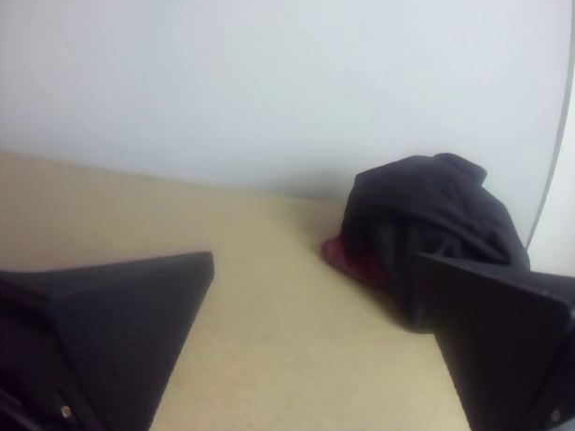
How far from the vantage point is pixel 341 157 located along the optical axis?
25.91 inches

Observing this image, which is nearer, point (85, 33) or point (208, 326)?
point (208, 326)

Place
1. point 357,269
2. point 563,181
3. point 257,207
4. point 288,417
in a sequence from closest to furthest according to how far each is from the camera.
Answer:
point 288,417, point 357,269, point 257,207, point 563,181

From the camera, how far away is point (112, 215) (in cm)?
43.9

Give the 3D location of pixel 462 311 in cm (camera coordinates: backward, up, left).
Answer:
(-7.3, -2.7, -4.5)

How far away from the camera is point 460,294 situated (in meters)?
0.075

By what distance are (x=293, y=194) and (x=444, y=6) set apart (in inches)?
20.79

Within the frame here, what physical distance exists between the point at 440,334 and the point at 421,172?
313mm

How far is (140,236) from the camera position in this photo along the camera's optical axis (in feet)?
1.301

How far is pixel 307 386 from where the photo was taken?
0.731ft

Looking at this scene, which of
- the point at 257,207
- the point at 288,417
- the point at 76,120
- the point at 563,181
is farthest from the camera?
the point at 76,120

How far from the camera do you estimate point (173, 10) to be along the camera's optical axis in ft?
1.853

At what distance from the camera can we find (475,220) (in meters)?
0.299

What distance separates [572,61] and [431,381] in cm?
79.3

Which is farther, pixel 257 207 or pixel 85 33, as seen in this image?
pixel 85 33

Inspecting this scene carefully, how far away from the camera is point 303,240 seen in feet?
1.444

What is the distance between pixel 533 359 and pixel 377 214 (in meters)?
0.302

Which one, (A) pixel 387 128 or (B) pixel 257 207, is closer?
(B) pixel 257 207

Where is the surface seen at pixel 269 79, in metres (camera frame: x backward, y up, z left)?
(-0.609, 0.275, 0.039)

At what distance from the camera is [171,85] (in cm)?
63.8

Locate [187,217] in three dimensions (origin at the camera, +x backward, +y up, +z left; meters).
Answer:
(-0.465, -0.005, 0.149)

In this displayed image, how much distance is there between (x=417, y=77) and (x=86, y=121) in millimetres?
814

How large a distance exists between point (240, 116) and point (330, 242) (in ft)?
1.253
